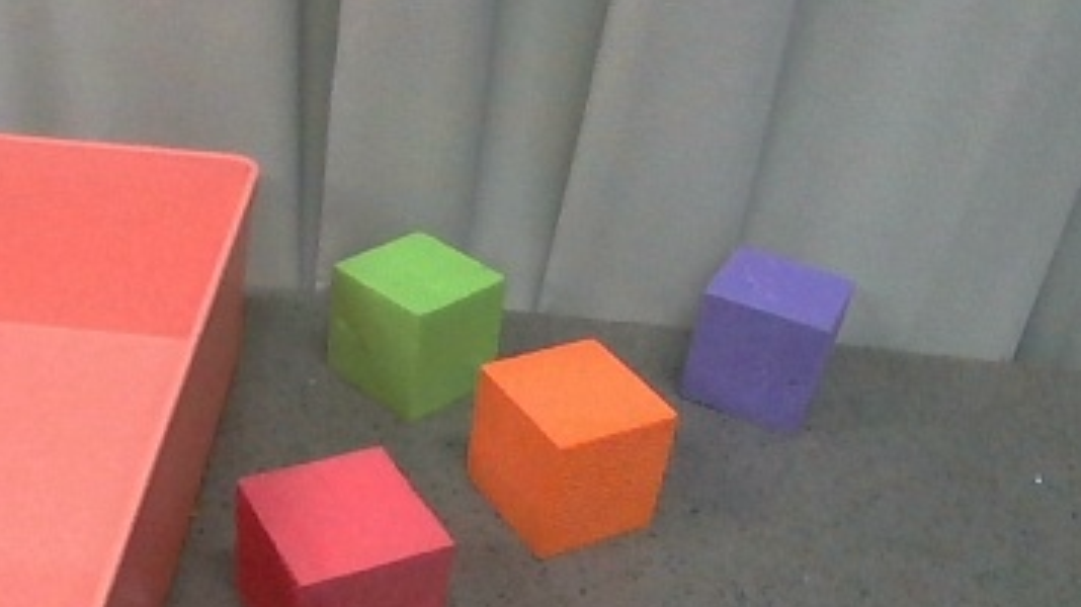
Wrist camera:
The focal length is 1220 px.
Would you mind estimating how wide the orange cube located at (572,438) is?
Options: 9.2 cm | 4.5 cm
9.2 cm
